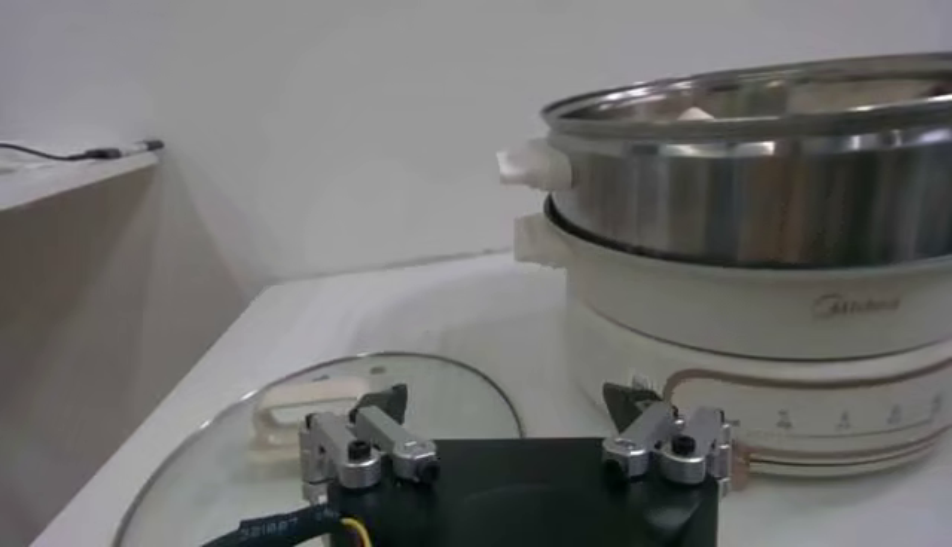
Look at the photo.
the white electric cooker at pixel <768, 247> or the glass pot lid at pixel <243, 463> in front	white electric cooker
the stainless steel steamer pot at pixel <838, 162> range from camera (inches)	8.4
